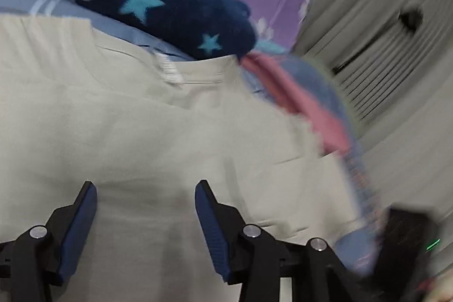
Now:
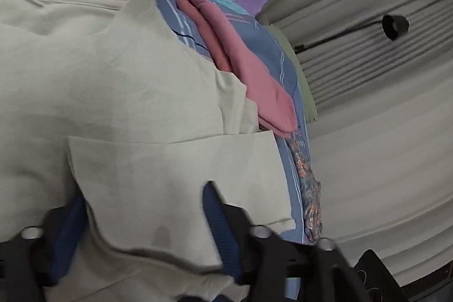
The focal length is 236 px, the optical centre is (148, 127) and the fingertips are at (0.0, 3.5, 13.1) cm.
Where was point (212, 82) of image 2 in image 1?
[287, 126]
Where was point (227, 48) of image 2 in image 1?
[289, 94]
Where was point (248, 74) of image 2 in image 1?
[309, 112]
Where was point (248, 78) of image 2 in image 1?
[309, 114]
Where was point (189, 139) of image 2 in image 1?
[281, 170]
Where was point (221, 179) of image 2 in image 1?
[306, 197]
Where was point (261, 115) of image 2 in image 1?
[324, 142]
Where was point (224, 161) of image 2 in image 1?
[306, 183]
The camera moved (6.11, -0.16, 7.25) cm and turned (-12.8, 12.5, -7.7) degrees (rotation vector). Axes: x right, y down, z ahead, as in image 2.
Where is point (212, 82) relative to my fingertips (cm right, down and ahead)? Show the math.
Match in image 1: (287, 126)
Lens distortion: too large to triangulate
Depth ~ 24.6 cm
Right of the camera ~ 7.0 cm
Down from the camera ~ -4.8 cm
From the fingertips = (right, down, depth) - fingertips = (7.0, -4.8, 24.6) - (0.0, 3.5, 13.1) = (7.0, -8.3, 11.5) cm
Between the fingers? no
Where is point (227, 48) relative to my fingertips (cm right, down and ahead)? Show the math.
Match in image 1: (289, 94)
Lens distortion: too large to triangulate
Depth ~ 29.3 cm
Right of the camera ~ 10.7 cm
Down from the camera ~ -10.6 cm
From the fingertips = (right, down, depth) - fingertips = (10.7, -10.6, 29.3) - (0.0, 3.5, 13.1) = (10.7, -14.1, 16.2) cm
Between the fingers? no
